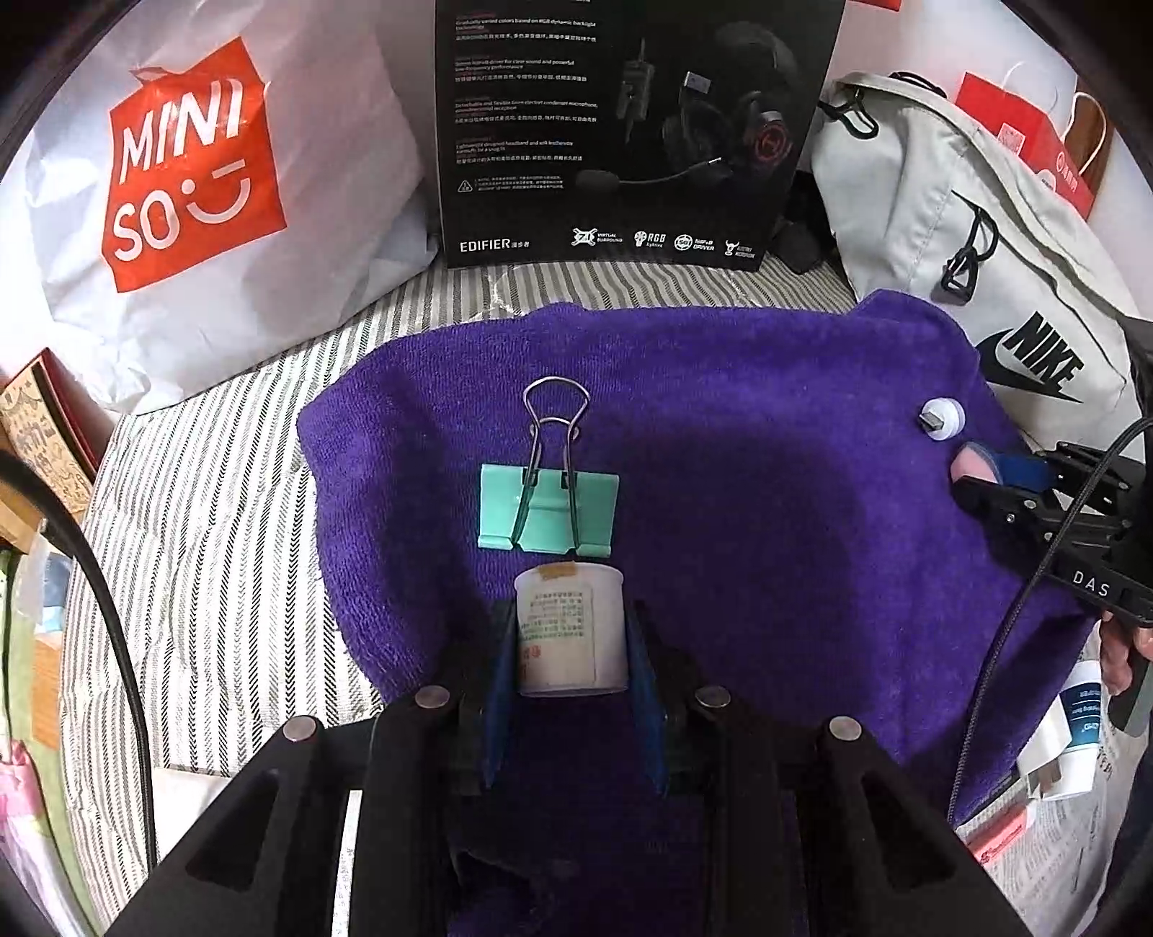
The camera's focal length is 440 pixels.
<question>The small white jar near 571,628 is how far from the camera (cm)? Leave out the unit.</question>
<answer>10</answer>
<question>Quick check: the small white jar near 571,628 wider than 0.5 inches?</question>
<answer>Yes.</answer>
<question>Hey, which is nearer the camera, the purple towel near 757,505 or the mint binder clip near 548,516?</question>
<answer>mint binder clip</answer>
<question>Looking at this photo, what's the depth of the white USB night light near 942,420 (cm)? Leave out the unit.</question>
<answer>17</answer>
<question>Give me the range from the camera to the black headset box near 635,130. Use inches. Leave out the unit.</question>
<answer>7</answer>
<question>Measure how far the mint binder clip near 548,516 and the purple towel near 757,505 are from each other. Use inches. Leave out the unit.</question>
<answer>3</answer>
